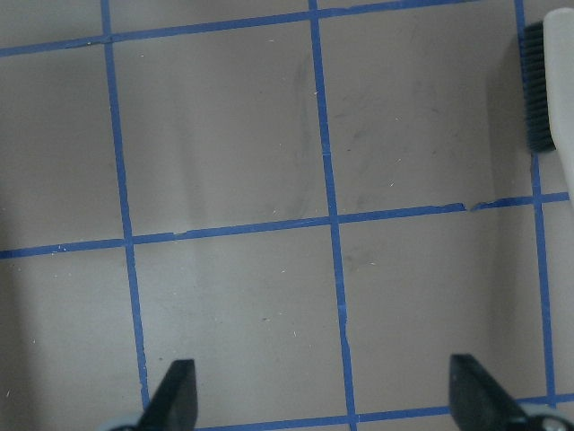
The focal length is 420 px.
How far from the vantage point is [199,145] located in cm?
48.7

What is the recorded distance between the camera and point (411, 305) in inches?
19.25

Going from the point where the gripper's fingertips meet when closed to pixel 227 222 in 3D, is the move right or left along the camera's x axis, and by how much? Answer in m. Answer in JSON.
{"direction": "left", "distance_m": 0.084}

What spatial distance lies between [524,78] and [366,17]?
0.194m

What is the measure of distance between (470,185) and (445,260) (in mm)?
92

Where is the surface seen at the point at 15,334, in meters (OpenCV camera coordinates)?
(-0.329, 0.142, 0.499)

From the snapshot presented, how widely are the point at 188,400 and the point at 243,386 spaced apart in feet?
1.271

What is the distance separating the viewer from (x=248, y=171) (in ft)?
1.597

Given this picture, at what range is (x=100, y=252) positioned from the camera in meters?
0.494

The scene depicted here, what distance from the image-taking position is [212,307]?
49.3cm

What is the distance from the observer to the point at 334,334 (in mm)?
492

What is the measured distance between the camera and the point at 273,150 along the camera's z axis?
1.593 ft

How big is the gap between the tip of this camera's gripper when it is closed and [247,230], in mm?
337

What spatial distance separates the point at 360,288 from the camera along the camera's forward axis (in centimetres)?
48.9

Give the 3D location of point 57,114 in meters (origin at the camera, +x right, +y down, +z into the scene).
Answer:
(-0.271, -0.121, 0.488)

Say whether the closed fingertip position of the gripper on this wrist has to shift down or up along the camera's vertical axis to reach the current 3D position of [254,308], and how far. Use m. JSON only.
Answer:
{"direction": "down", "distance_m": 0.050}

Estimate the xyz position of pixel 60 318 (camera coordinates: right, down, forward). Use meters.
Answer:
(-0.273, 0.121, 0.497)

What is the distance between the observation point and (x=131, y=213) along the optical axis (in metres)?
0.491

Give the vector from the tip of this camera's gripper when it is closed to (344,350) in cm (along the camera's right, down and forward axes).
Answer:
(5.5, 10.0, 33.2)

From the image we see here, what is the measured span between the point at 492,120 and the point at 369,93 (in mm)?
146

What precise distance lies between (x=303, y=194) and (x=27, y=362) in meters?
0.390

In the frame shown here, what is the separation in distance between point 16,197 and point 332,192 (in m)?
0.374
